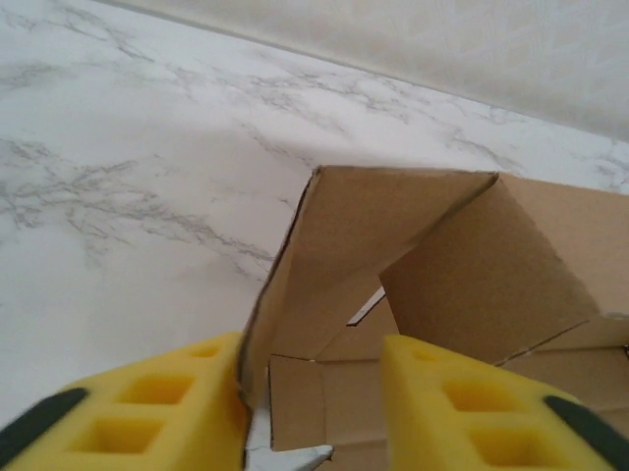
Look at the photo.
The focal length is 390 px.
Distance of the spot at pixel <57, 304> from the lens? (in centimetres) Reply in plain English.
=> Measured from the camera, the spot at pixel <57, 304> is 20.5 centimeters away.
Looking at this photo, is the spot at pixel <96, 389> farther from the camera than the spot at pixel <527, 226>?
=> no
Please compute the straight-line distance between the spot at pixel <57, 304> and the spot at pixel <601, 183>. (in centimetres) Reply in plain English.
=> The estimated distance from the spot at pixel <601, 183> to the spot at pixel <57, 304> is 54.3 centimeters.
Say how far the spot at pixel <96, 389> is from the spot at pixel <468, 232>. (in centimetres) Reply in plain English.
=> The 3D distance between the spot at pixel <96, 389> and the spot at pixel <468, 232> comes to 9.7 centimeters.
Could you estimate how far the spot at pixel <601, 183> is from the camera? (in centimetres) Reply in plain English.
=> The spot at pixel <601, 183> has a depth from the camera of 44.7 centimeters.
Report the depth value at the spot at pixel <134, 187>. (in centimetres) Reply in plain English.
=> The distance from the camera to the spot at pixel <134, 187> is 25.5 centimeters.
How far are the spot at pixel <134, 187> and the spot at pixel <527, 226> from each other? (in centimetres) Reply in plain English.
=> The straight-line distance between the spot at pixel <134, 187> and the spot at pixel <527, 226> is 23.5 centimeters.
How much distance separates the camera from the spot at pixel <419, 278>? (in centimetres) Reply in plain English.
=> Measured from the camera, the spot at pixel <419, 278> is 12.4 centimeters away.
